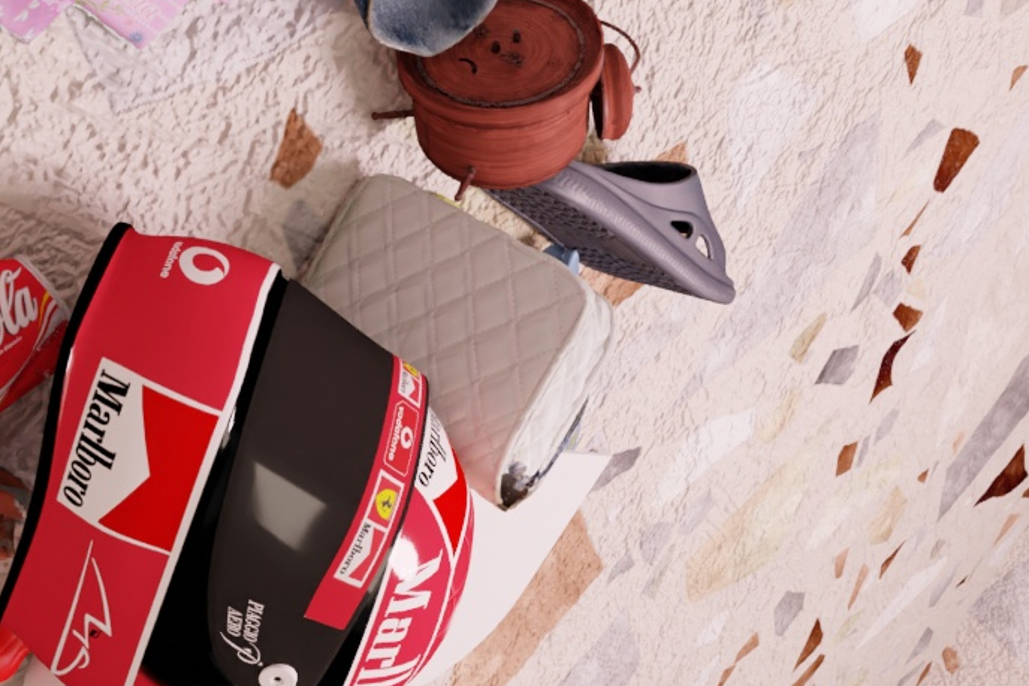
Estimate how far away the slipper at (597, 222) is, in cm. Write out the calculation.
Edge pixels: (489, 192), (725, 253)
Real size across the view: about 17.1 cm
Size in the image = sqrt((725 - 489)^2 + (253 - 192)^2) = 244 px
Focal length: about 1370 px
Distance from the camera = focal length * real size / size in the image = 1370 * 17.1 / 244 = 96.0 cm
